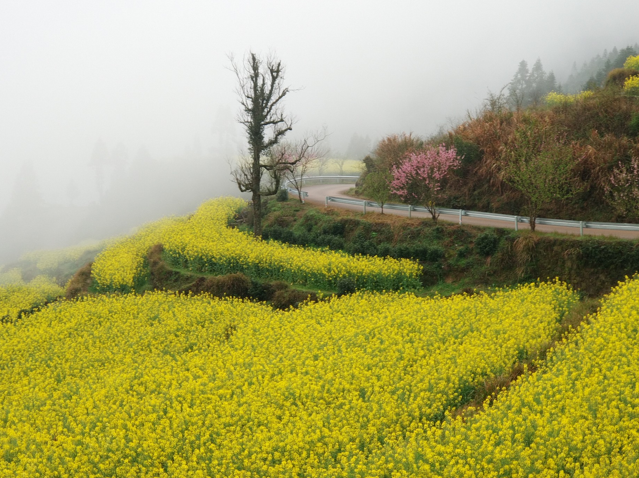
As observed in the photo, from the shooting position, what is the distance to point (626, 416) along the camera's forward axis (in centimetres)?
959

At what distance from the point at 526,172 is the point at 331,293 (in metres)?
9.53

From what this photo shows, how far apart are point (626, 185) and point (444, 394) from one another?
13.1m

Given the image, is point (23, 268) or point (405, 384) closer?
point (405, 384)

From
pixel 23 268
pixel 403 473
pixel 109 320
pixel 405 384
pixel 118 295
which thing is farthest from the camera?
pixel 23 268

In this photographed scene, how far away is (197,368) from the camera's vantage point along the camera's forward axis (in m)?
14.7

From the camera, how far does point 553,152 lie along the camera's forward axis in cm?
2174

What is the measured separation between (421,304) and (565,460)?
31.7 ft

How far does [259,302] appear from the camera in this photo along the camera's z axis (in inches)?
905

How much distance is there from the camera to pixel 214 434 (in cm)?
1152

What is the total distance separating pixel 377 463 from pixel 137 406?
6488 millimetres

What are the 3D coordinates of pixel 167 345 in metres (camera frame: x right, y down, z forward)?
(-5.09, 3.57, 17.42)

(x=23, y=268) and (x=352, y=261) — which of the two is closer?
(x=352, y=261)

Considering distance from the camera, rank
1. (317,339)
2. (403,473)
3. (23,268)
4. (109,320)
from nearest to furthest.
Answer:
1. (403,473)
2. (317,339)
3. (109,320)
4. (23,268)

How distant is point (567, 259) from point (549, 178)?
3511 millimetres

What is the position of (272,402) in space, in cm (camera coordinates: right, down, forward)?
(-111, 388, 1234)

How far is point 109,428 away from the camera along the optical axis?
39.2 feet

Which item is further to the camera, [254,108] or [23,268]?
[23,268]

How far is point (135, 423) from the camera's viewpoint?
39.8 feet

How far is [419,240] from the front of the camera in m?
24.2

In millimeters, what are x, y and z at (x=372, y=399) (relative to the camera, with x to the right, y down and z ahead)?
(1191, 3594, 11722)

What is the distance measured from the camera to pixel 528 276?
20.7m

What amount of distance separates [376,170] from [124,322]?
21275 millimetres
